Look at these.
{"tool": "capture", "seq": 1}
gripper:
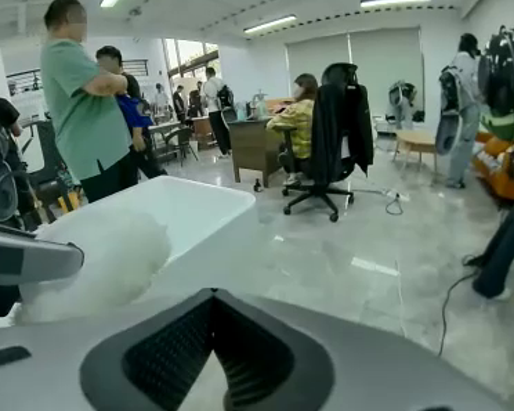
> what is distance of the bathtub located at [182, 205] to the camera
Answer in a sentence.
The bathtub located at [182, 205] sits 1.04 meters from the camera.
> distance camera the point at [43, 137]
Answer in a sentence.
The point at [43, 137] lies at roughly 2.09 meters from the camera.
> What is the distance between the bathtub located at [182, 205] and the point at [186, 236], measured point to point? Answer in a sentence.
The direct distance between the bathtub located at [182, 205] and the point at [186, 236] works out to 0.18 meters.
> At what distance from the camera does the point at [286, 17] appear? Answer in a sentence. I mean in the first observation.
The point at [286, 17] sits 3.05 meters from the camera.
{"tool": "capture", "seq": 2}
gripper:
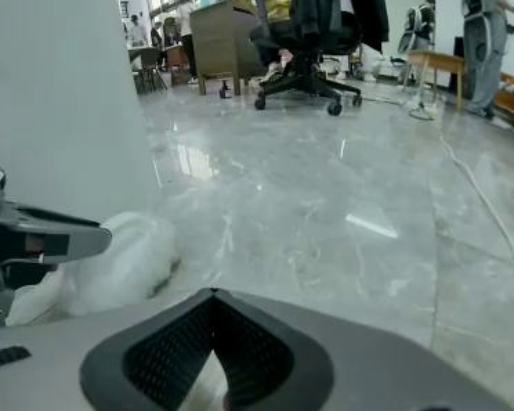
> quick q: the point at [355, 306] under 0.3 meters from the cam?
yes
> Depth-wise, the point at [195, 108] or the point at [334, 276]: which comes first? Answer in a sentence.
Of the point at [195, 108] and the point at [334, 276], the camera is closer to the point at [334, 276].
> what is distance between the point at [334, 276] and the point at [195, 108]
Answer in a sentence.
The actual distance between the point at [334, 276] and the point at [195, 108] is close to 1.26 meters.
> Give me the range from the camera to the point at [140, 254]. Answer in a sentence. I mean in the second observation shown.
The point at [140, 254] has a depth from the camera of 0.21 meters.
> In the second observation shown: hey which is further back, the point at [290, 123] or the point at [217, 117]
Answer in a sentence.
Of the point at [290, 123] and the point at [217, 117], the one sitting further away is the point at [217, 117].
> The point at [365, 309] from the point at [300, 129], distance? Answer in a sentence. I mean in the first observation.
The direct distance between the point at [365, 309] and the point at [300, 129] works out to 1.27 meters.
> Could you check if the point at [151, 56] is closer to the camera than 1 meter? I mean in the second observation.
no
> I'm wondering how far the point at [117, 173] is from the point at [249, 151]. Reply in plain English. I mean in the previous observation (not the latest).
Straight-line distance, the point at [249, 151] to the point at [117, 173]: 1.47 meters.
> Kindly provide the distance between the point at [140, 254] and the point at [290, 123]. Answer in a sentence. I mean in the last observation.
Measured in 3D, the distance from the point at [140, 254] to the point at [290, 123] is 0.76 meters.
